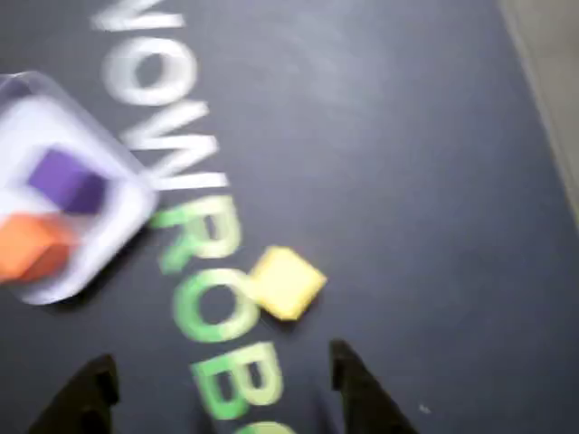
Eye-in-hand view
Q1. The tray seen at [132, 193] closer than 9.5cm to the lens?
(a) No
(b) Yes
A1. (a)

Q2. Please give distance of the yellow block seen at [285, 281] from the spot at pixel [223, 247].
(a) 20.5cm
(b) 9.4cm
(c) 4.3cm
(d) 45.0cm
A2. (c)

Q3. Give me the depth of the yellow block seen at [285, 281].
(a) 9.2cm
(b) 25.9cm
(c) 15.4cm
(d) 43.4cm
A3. (c)

